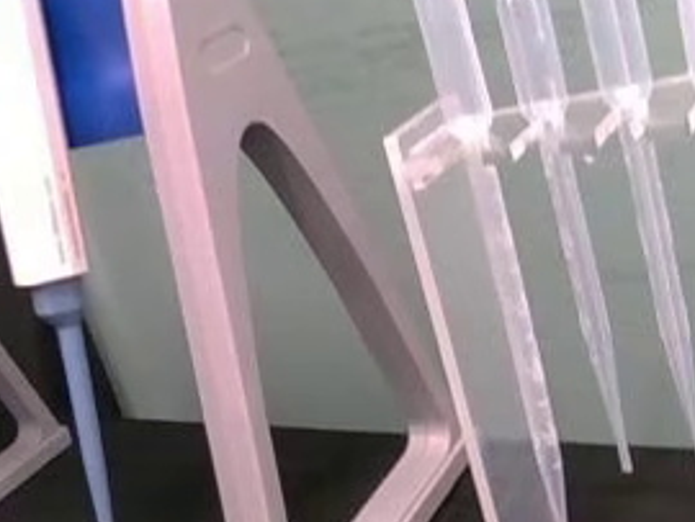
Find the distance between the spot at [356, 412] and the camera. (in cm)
98.3 centimetres.

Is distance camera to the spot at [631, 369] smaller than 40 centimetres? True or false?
False.

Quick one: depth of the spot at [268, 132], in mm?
379 millimetres.

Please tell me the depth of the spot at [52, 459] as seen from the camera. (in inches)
25.0 inches.

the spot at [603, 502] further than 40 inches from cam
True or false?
False.

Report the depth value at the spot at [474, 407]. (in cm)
33.8 centimetres.

